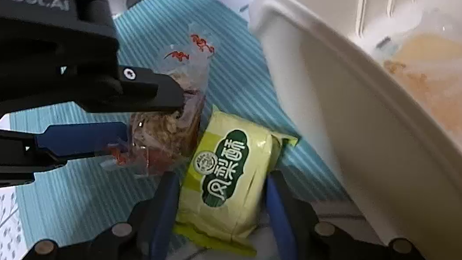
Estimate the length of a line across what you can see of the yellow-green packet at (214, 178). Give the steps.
True size ≈ 3.7 cm
Edge pixels: (187, 169), (261, 196)
Size in the image = √((261 − 187)² + (196 − 169)²) = 79 px
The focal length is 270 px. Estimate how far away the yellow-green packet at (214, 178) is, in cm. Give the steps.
Distance from the camera = focal length × true size / size in the image = 270 × 3.7 / 79 = 12.6 cm
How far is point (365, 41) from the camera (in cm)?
16.3
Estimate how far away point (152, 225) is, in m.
0.083
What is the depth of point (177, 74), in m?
0.157
